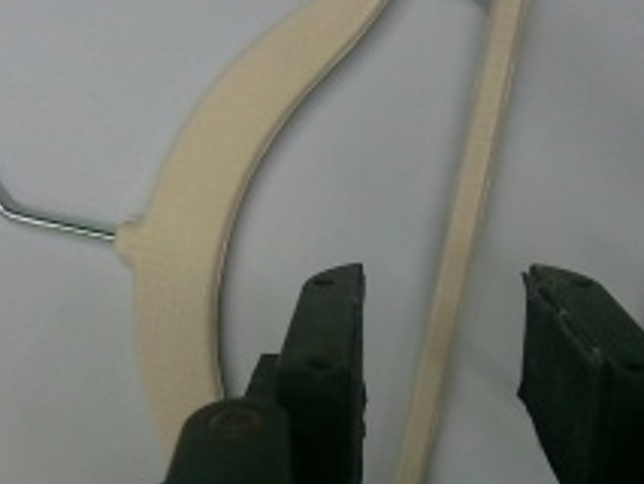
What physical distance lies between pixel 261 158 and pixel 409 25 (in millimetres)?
44

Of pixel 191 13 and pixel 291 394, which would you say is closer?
pixel 291 394

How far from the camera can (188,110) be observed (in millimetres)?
154

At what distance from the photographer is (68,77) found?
0.516 feet

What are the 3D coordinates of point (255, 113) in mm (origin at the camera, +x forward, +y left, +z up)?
(152, 14, 29)

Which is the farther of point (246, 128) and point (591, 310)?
point (246, 128)

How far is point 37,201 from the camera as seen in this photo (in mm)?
157

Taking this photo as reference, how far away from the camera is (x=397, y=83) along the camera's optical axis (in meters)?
0.148

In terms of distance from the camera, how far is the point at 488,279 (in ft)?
0.474

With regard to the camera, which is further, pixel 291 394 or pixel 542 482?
pixel 542 482

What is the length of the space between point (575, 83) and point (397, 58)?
40 mm

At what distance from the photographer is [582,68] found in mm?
143

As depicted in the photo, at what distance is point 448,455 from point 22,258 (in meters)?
0.107

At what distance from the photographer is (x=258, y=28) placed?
152mm

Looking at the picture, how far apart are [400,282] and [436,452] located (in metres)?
0.039

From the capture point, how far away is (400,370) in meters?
0.146

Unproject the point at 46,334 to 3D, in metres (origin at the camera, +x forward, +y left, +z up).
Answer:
(0.156, 0.062, -0.021)

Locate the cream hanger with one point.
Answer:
[207,170]
